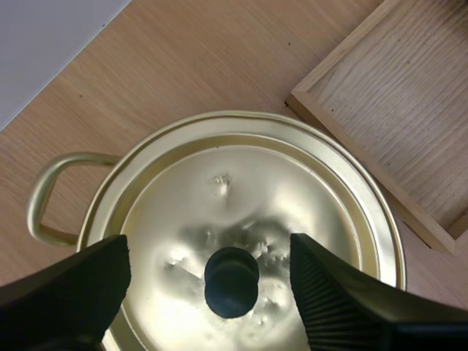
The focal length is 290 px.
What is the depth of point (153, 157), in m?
0.153
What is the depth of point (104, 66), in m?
0.233
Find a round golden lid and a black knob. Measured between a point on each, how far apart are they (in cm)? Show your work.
Round golden lid: at (248, 198), depth: about 15.2 cm
Black knob: at (231, 282), depth: about 12.2 cm
Offset across the image: about 3.4 cm
Depth offset = 15.2 - 12.2 = 3.0 cm
Total distance = sqrt(offset across the image^2 + depth offset^2) = sqrt(3.4^2 + 3.0^2) = 4.5 cm
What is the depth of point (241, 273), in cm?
12.3
